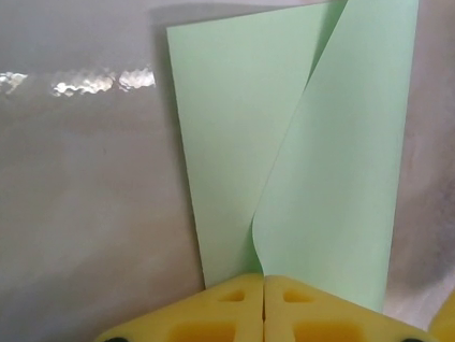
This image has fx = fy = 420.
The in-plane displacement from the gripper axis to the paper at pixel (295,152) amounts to 0.007 m to the right and 0.028 m up.
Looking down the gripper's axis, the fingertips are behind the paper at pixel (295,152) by 0.014 m.
